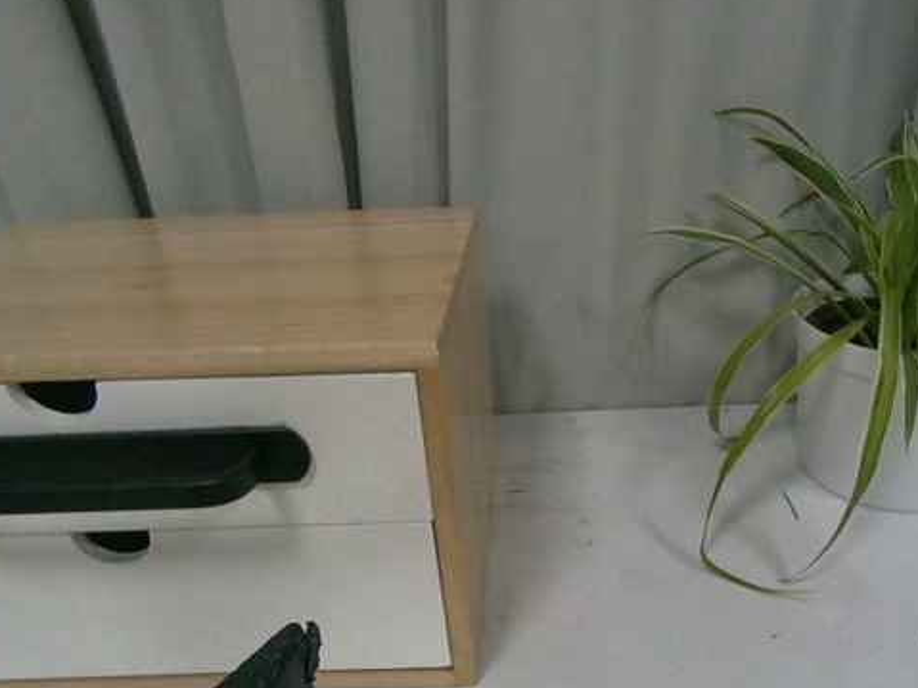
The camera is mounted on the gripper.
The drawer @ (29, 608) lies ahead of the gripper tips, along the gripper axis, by 235 mm.
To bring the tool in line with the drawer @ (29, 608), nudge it left.
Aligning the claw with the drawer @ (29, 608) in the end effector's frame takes 280 mm left and 206 mm down.
